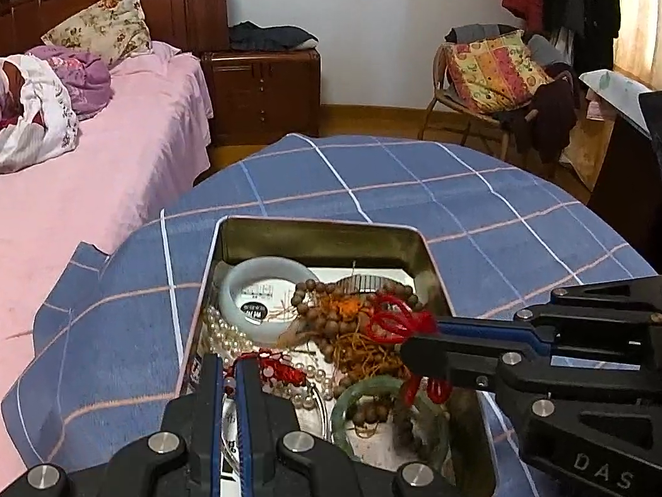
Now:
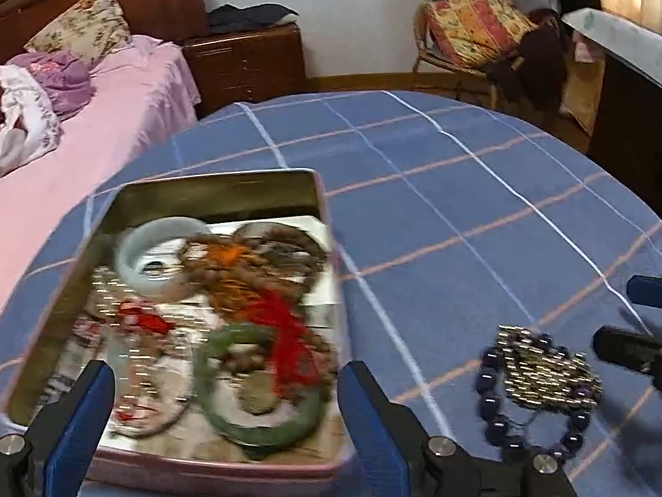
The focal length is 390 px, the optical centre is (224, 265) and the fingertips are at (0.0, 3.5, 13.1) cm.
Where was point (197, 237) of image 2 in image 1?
[312, 284]
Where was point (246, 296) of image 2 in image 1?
[371, 351]
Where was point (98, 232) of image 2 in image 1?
[210, 268]
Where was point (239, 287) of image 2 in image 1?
[364, 341]
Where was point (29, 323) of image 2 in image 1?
[114, 359]
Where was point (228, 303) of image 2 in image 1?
[349, 355]
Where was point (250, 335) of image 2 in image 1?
[377, 390]
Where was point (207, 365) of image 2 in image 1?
[341, 419]
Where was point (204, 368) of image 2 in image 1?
[340, 422]
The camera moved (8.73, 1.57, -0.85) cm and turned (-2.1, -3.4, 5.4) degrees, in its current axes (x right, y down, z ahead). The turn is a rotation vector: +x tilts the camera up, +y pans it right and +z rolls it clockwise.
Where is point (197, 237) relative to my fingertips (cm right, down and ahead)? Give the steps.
In image 1: (312, 284)
Lens distortion: small
Without the rotation = (312, 284) rotated by (2.1, 3.4, -5.4) degrees = (337, 260)
Shift in x = 337 - 197 = 140 px
Pixels from centre = 337 - 224 = 113 px
Depth = (focal length * move right - pixels from centre * move ahead) / shift = (390 * 8.73 - 113 * (-0.85)) / 140 = (3404.7 - (-96.05)) / 140 = 3500.75 / 140 = 25.0 cm
Right of the camera = (x - centre x) * depth / focal length = (197 - 224) * 25.0 / 390 = -1.7 cm
Down from the camera = (y - centre y) * depth / focal length = (237 - 265) * 25.0 / 390 = -1.8 cm
From the fingertips = (right, down, depth) - fingertips = (-1.7, -1.8, 25.0) - (0.0, 3.5, 13.1) = (-1.7, -5.3, 11.9) cm
If I closed now, would that point be between the fingertips? no
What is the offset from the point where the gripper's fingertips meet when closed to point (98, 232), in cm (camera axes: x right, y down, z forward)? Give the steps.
In image 1: (210, 268)
Lens distortion: small
Without the rotation = (210, 268) rotated by (2.1, 3.4, -5.4) degrees = (233, 254)
Shift in x = 233 - 98 = 135 px
Pixels from centre = 233 - 224 = 9 px
Depth = (focal length * move right - pixels from centre * move ahead) / shift = (390 * 8.73 - 9 * (-0.85)) / 135 = (3404.7 - (-7.65)) / 135 = 3412.35 / 135 = 25.3 cm
Right of the camera: about -8.5 cm
Down from the camera: about -2.3 cm
From the fingertips = (right, down, depth) - fingertips = (-8.5, -2.3, 25.3) - (0.0, 3.5, 13.1) = (-8.5, -5.8, 12.2) cm
If I closed now, would that point be between the fingertips? no
